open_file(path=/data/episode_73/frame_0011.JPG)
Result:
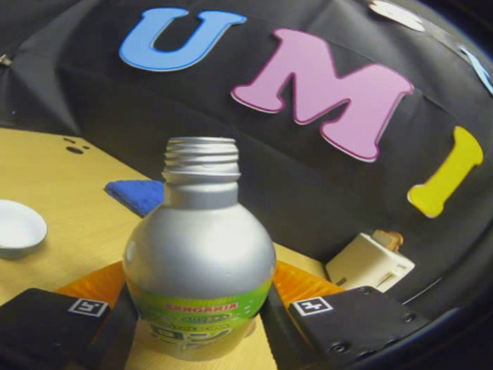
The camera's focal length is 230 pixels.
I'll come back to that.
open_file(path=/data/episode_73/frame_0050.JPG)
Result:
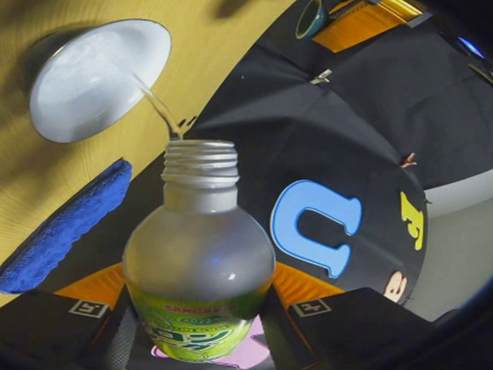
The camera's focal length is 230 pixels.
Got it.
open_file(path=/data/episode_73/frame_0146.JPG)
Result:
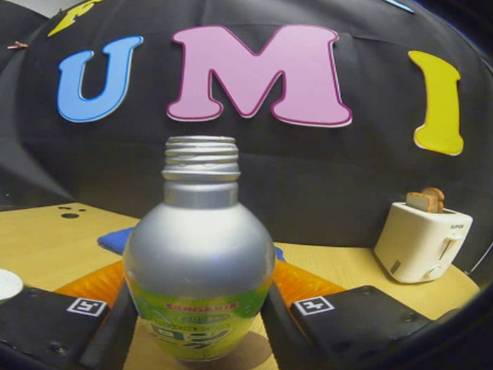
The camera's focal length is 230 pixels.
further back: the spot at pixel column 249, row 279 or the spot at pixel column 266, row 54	the spot at pixel column 266, row 54
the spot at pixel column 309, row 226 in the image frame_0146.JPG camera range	0.484 metres
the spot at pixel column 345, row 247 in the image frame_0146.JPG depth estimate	0.505 metres
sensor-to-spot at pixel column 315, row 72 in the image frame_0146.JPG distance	0.391 metres
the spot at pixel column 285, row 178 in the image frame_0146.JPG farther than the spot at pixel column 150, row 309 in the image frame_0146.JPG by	0.379 metres
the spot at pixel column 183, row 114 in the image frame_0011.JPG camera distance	0.499 metres
